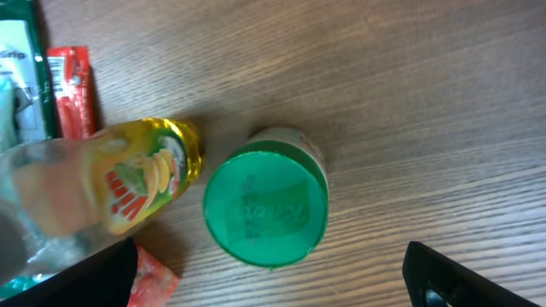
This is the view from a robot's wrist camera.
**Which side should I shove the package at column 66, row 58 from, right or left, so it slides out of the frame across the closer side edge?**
Right.

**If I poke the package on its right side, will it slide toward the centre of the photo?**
No.

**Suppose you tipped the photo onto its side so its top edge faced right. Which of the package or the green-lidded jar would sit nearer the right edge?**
The package.

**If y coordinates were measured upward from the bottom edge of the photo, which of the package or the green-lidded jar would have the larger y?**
The package.

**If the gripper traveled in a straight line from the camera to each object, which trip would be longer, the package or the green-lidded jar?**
The package.

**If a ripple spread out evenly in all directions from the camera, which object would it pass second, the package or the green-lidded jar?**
The package.

